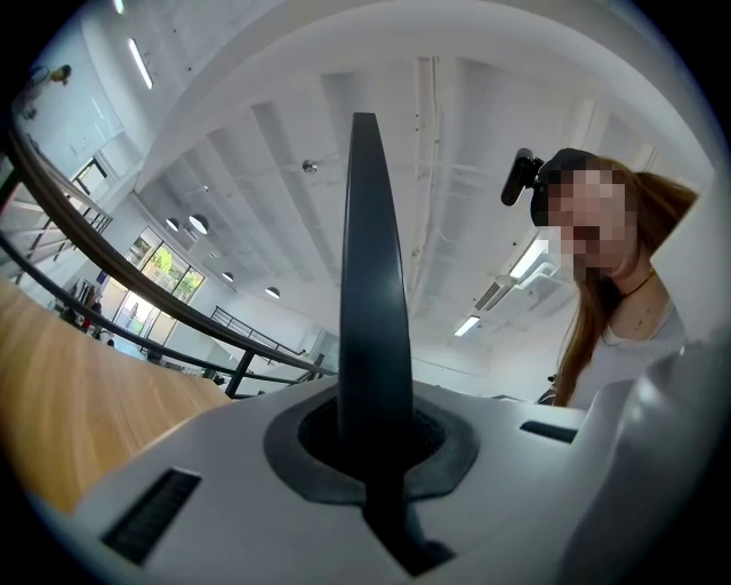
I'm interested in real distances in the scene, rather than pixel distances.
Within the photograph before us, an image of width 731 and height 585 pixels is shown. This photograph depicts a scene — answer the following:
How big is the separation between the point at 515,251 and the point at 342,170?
3400 mm

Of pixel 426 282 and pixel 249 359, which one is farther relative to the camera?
pixel 426 282

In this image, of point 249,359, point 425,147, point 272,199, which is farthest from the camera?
point 272,199

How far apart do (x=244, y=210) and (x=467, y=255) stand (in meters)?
5.91

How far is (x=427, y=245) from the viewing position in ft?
10.74

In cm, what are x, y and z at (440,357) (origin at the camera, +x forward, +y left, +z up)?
(513.6, -244.0, -223.5)

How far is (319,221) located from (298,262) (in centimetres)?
221.0

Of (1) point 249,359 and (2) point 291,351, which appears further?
(2) point 291,351

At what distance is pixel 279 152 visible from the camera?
2674 millimetres

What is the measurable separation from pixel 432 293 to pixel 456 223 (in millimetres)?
2210

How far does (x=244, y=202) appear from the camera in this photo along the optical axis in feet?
13.09

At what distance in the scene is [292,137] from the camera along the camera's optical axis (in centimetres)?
237.7

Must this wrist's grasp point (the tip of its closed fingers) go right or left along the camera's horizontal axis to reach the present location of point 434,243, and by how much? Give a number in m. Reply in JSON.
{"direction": "right", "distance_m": 1.341}

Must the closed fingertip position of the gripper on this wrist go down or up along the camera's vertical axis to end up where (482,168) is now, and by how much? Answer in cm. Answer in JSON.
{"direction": "up", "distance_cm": 165.5}

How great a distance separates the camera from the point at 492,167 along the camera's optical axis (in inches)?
66.33

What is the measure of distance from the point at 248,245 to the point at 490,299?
24.255ft

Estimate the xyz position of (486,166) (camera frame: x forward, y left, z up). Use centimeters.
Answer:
(172.1, -159.6, 161.6)

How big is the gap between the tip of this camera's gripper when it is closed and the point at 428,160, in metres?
2.67

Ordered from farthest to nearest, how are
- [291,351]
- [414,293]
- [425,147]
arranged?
[291,351], [414,293], [425,147]

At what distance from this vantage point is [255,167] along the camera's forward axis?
3040 mm

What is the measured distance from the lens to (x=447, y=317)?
16.679 feet

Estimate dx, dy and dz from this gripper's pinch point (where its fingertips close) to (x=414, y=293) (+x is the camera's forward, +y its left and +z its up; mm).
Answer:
(4665, -1375, -80)

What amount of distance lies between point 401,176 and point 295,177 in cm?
223.2

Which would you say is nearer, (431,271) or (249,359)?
(249,359)

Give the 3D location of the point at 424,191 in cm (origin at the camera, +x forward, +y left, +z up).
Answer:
(236.9, -90.6, 148.7)

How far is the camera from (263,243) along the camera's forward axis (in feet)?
17.49

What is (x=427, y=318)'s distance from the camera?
5.63 meters
